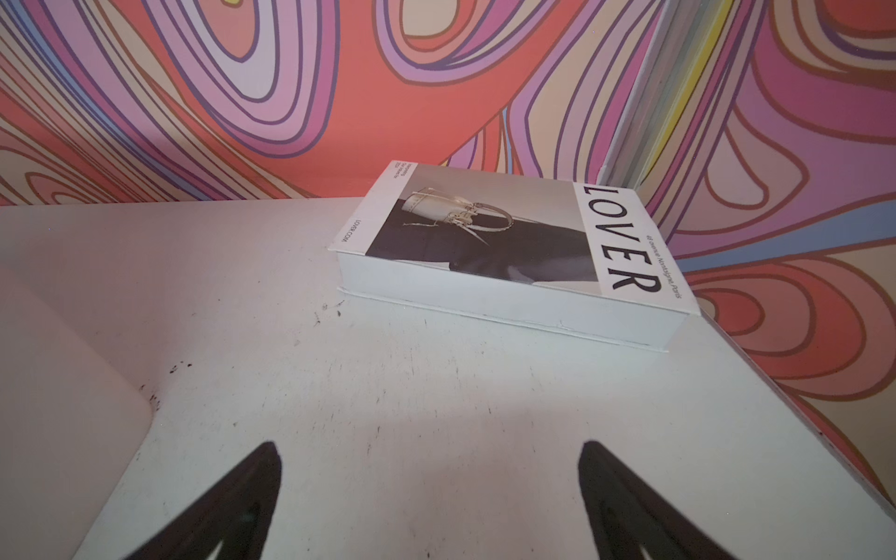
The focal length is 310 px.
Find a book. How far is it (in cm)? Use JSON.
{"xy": [527, 251], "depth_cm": 25.3}
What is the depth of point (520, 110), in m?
0.387
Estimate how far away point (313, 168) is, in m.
0.409
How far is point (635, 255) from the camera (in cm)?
25.5
